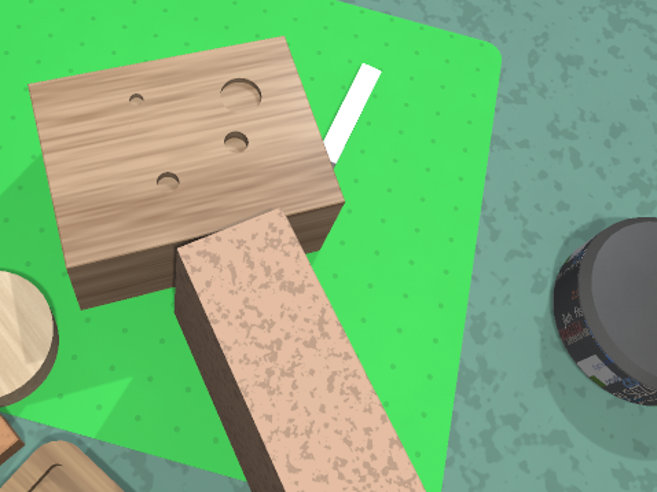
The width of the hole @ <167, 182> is 0.009 m.
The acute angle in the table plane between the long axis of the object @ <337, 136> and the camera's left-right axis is 66°.
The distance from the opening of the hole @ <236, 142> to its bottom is 0.006 m.
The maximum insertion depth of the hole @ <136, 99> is 0.003 m.
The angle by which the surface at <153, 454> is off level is 6°.
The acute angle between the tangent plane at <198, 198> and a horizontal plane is 0°.
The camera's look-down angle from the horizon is 67°.
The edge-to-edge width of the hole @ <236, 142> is 0.011 m.
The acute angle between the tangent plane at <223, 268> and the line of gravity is 90°.
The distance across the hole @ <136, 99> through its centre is 0.006 m.
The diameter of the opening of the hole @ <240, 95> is 0.018 m.
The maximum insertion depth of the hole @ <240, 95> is 0.004 m.
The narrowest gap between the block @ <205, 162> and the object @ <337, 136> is 0.012 m.
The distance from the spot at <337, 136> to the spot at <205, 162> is 0.097 m.
